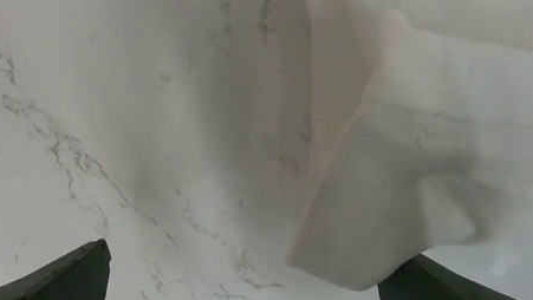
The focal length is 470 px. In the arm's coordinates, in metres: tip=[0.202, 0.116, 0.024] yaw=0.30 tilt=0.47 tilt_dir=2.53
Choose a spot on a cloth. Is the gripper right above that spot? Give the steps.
Cloth: pixel (463, 20)
Going straight down, the gripper lands at: (253, 223)
Error right in the image ~ 0.054 m
Error up in the image ~ 0.070 m
Image right, in the arm's axes = (cos(yaw), sin(yaw)) = (cos(0.30), sin(0.30)) = (0.955, 0.296)
Image up, in the arm's axes = (-sin(yaw), cos(yaw)) = (-0.296, 0.955)
Move = error right * image right + error up * image up = 0.054 * (0.955, 0.296) + 0.070 * (-0.296, 0.955) = (0.031, 0.083) m
New position = tip + move = (0.202, 0.116) + (0.031, 0.083) = (0.233, 0.199) m
Distance to move = sqrt(0.031**2 + 0.083**2) = 0.089 m
Lined up (within 0.02 m)? 0.089 >= 0.02, so no
